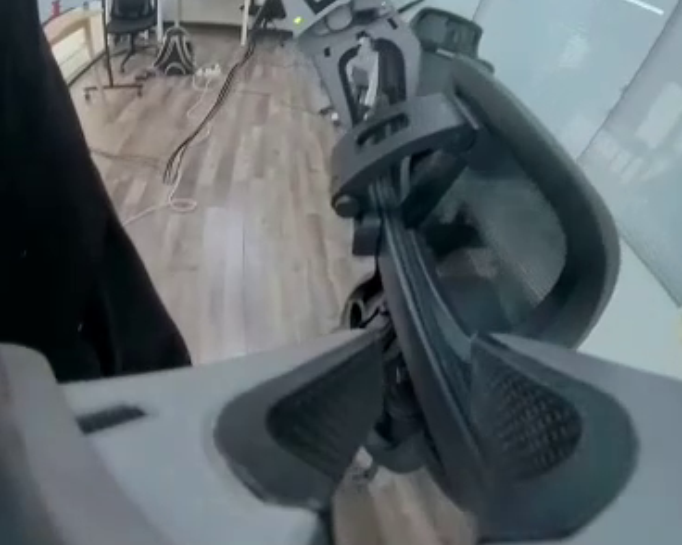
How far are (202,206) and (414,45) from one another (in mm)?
1784

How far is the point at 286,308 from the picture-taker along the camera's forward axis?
1475 millimetres

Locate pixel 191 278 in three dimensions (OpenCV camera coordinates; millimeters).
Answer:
(-762, 57, 1490)

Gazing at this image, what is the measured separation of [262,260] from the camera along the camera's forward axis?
5.283 feet

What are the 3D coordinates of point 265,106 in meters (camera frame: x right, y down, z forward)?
(-0.801, -1.495, 2.446)

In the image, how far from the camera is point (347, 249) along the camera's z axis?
1.717 m

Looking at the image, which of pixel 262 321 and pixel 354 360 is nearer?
pixel 354 360

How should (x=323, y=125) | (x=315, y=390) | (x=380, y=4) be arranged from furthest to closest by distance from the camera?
(x=323, y=125)
(x=380, y=4)
(x=315, y=390)

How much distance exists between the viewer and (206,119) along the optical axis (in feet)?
7.194

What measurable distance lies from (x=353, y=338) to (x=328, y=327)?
1.375 m

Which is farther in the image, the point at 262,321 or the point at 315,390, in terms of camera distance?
the point at 262,321

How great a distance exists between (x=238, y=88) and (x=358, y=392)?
3269 mm

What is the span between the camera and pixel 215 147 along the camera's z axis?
204.1cm

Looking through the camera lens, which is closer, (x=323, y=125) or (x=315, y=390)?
(x=315, y=390)

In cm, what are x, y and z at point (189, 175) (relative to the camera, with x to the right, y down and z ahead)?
(-105.4, -59.1, 185.7)

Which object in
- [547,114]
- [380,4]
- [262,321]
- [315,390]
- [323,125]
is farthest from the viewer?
[323,125]

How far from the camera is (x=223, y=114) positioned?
2.276 m

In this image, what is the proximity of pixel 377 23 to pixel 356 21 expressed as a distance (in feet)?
0.069

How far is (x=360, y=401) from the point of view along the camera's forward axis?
9.5 cm

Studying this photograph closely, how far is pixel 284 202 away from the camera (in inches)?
72.95

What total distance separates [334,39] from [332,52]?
0.045 feet

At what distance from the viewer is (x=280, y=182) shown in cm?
194.1

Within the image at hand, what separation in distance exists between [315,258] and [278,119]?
1499 millimetres
